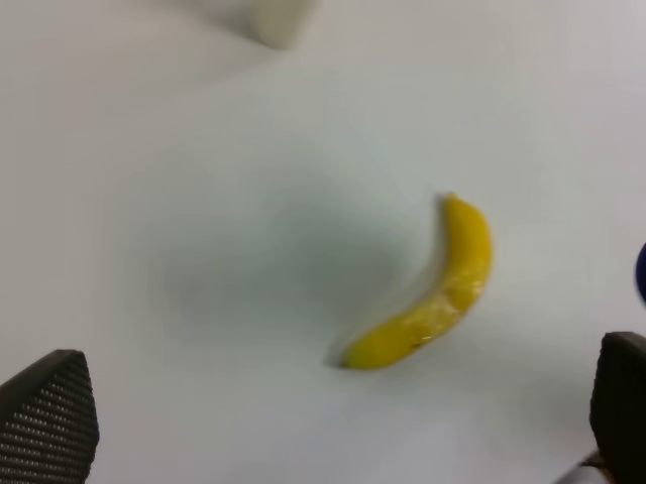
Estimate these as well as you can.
In this picture, how far from the camera is the surface at (86, 42)?
Answer: 470 millimeters
Given the surface at (51, 30) and the surface at (546, 190), return the one farther from the camera.
Answer: the surface at (546, 190)
How far away from the viewer does the surface at (421, 295) sit?
Answer: 520 millimeters
Measured from the camera, is the surface at (7, 19) farther than the surface at (356, 138)? Reply YES or NO.
Answer: NO
